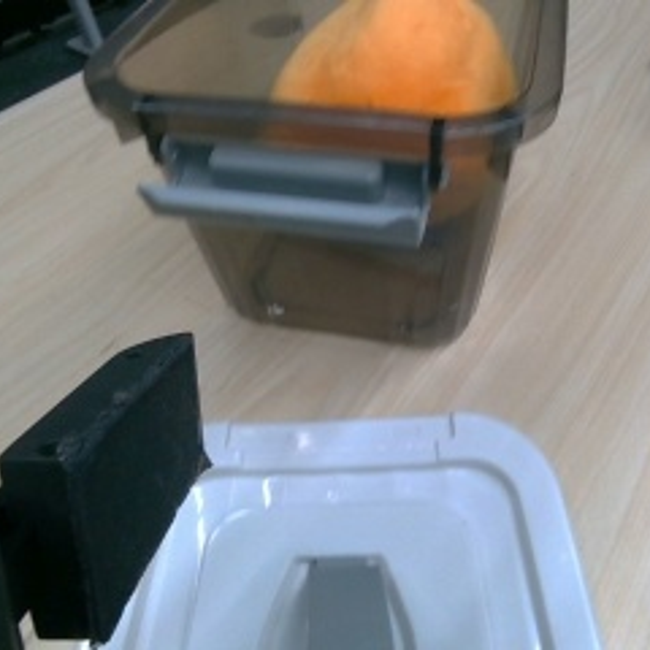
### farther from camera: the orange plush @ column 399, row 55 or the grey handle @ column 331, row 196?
The orange plush

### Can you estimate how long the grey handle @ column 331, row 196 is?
Approx. 8.8 cm

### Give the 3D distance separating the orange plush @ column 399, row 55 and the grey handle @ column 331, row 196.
Approx. 10.9 cm

